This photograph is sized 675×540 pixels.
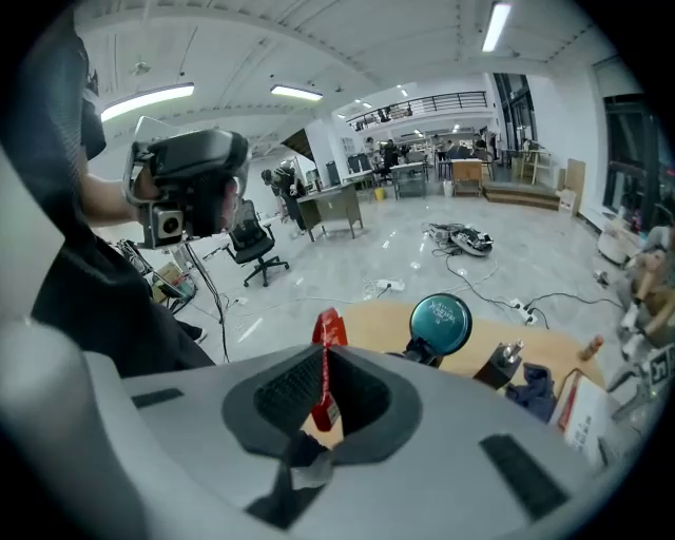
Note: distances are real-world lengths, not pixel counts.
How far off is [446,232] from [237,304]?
2536mm

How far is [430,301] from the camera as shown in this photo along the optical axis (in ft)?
0.671

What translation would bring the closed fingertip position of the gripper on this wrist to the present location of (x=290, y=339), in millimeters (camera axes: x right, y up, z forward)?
(-291, -485, 1044)

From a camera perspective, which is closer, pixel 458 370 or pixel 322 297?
pixel 458 370

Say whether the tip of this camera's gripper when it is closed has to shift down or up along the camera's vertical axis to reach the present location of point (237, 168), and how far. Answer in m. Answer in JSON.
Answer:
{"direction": "up", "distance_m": 0.129}

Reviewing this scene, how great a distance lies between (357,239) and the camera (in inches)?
88.62

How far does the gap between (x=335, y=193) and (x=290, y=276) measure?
128.1cm

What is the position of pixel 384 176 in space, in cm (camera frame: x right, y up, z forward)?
(154.2, 259.8, 395.6)

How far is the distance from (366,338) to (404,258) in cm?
130.1

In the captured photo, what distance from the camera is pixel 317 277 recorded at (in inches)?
68.22

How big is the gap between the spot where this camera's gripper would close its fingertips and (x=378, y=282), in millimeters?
1369

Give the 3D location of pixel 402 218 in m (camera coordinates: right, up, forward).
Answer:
(1.215, 0.841, 2.445)

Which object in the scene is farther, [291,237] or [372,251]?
[291,237]

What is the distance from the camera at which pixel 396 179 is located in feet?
11.268

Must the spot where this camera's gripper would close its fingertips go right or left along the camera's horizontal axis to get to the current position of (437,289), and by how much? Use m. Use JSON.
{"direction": "right", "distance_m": 0.852}

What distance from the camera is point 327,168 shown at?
14.219ft

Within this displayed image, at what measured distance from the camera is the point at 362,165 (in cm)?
381.2

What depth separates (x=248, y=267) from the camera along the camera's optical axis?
2587 mm

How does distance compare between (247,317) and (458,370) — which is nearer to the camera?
(458,370)

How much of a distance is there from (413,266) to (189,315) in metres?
2.984

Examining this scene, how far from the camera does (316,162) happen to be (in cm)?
433.3

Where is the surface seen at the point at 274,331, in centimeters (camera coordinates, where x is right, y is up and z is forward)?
(-45.9, -52.6, 125.4)

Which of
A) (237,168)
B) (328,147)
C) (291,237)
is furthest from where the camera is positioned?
(328,147)

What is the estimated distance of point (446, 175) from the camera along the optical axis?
9.886ft

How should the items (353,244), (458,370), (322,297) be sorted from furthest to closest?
1. (353,244)
2. (322,297)
3. (458,370)

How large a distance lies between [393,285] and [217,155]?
54.86 inches

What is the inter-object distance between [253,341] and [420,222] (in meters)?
2.600
